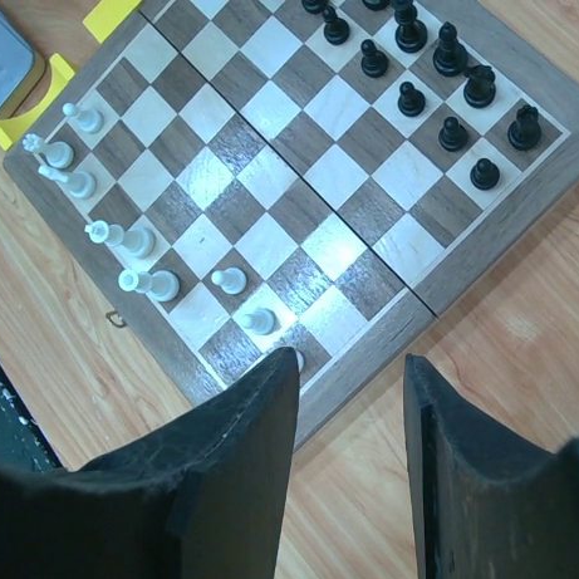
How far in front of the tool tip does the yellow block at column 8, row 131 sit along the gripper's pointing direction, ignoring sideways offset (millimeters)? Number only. 250
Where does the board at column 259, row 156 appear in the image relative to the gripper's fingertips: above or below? above
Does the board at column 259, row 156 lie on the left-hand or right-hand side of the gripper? left
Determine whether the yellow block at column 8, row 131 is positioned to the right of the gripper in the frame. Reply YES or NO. NO
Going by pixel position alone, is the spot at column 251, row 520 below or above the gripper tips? below
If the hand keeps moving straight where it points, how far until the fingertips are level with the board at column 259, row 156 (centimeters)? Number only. 19.5
